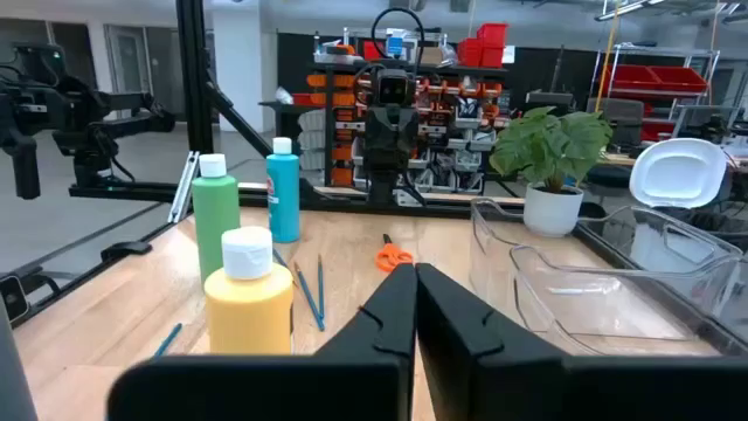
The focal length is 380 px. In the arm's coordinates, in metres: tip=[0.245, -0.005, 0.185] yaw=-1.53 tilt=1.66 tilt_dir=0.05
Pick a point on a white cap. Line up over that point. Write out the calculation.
White cap: pixel (246, 241)
Where the gripper would land: below the picture
Offset right in the picture: about -0.082 m
Offset up in the picture: about 0.099 m
Picture right, in the arm's axes = (cos(yaw), sin(yaw)) = (cos(-1.53), sin(-1.53)) = (0.041, -0.999)
Picture up, in the arm's axes = (-sin(yaw), cos(yaw)) = (0.999, 0.041)
Move = offset right * picture right + offset up * picture up = -0.082 * (0.041, -0.999) + 0.099 * (0.999, 0.041) = (0.096, 0.086) m
New position = tip + move = (0.245, -0.005) + (0.096, 0.086) = (0.341, 0.081) m
Distance to move = sqrt(0.096^2 + 0.086^2) = 0.129 m
Already lined up (within 0.02 m)? 0.129 >= 0.02, so no
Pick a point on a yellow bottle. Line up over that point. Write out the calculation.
Yellow bottle: pixel (248, 287)
Where the gripper would land: below the picture
Offset right in the picture: about -0.078 m
Offset up in the picture: about 0.090 m
Picture right, in the arm's axes = (cos(yaw), sin(yaw)) = (cos(-1.53), sin(-1.53)) = (0.041, -0.999)
Picture up, in the arm's axes = (-sin(yaw), cos(yaw)) = (0.999, 0.041)
Move = offset right * picture right + offset up * picture up = -0.078 * (0.041, -0.999) + 0.090 * (0.999, 0.041) = (0.087, 0.082) m
New position = tip + move = (0.245, -0.005) + (0.087, 0.082) = (0.332, 0.077) m
Distance to move = sqrt(0.087^2 + 0.082^2) = 0.120 m
Already lined up (within 0.02 m)? 0.120 >= 0.02, so no
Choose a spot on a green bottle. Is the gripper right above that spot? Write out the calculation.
Green bottle: pixel (216, 186)
Where the gripper would land: below the picture
Offset right in the picture: about -0.184 m
Offset up in the picture: about 0.305 m
Picture right, in the arm's axes = (cos(yaw), sin(yaw)) = (cos(-1.53), sin(-1.53)) = (0.041, -0.999)
Picture up, in the arm's axes = (-sin(yaw), cos(yaw)) = (0.999, 0.041)
Move = offset right * picture right + offset up * picture up = -0.184 * (0.041, -0.999) + 0.305 * (0.999, 0.041) = (0.297, 0.196) m
New position = tip + move = (0.245, -0.005) + (0.297, 0.196) = (0.542, 0.191) m
Distance to move = sqrt(0.297^2 + 0.196^2) = 0.356 m
Lined up (within 0.02 m)? 0.356 >= 0.02, so no
